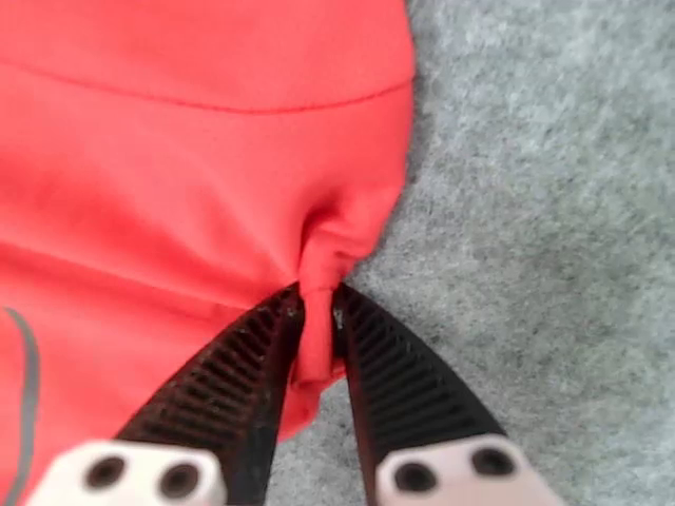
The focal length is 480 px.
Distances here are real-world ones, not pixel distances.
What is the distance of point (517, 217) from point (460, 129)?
2.6cm

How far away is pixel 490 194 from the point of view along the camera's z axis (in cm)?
11.3

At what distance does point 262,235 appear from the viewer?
0.384 feet

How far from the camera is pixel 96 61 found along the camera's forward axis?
0.103m

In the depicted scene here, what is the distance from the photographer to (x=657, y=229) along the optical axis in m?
0.116

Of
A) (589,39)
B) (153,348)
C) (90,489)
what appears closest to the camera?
(90,489)

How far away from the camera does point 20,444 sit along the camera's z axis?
5.73 inches

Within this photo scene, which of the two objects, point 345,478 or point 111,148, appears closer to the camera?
point 111,148

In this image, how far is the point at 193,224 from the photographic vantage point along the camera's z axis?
4.62 inches

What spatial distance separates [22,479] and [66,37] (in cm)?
13.7

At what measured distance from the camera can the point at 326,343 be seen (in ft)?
0.388

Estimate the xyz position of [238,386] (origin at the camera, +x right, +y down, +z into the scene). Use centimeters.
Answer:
(-1.8, 2.7, 9.4)

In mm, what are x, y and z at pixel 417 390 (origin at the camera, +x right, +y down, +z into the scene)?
(17, 28, 93)

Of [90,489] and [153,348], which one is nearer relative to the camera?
[90,489]

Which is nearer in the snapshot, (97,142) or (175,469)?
(175,469)

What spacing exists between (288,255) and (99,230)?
0.154 ft

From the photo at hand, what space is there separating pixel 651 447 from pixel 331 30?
15.1cm

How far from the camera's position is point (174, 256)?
0.121 m

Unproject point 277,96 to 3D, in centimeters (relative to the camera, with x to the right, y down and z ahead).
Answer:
(-1.2, -3.3, 10.5)

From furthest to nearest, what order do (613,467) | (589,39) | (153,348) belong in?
(613,467), (153,348), (589,39)

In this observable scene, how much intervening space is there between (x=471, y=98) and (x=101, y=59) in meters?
0.080

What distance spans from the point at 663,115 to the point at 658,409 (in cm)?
8.6

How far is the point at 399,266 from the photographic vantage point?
12.1 cm
